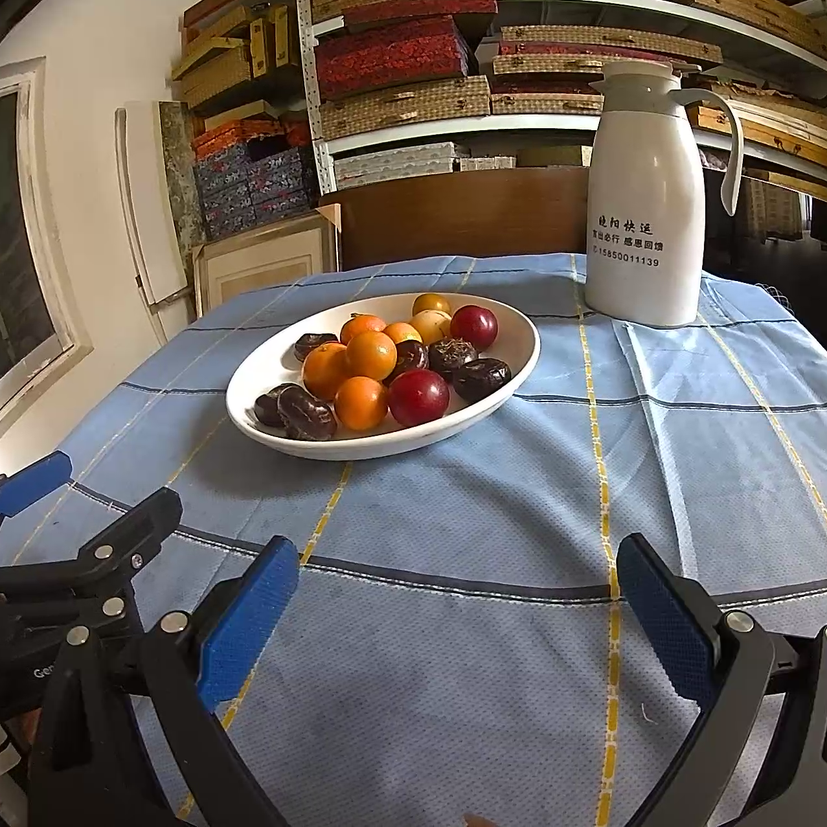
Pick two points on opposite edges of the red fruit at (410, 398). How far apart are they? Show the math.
Physical size ≈ 3.8 cm
Endpoints: (389, 405), (448, 386)
Size in the image = √((448 - 389)² + (405 - 386)²) = 62 px
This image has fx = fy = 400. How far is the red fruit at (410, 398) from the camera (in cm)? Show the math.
Depth = focal length · physical size / size in the image = 400 · 3.8 / 62 = 24.5 cm
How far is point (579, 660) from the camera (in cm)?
14.0
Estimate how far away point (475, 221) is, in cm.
107.5
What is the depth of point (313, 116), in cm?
92.1
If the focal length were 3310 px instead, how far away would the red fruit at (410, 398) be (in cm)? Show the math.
Depth = focal length · physical size / size in the image = 3310 · 3.8 / 62 = 202.9 cm
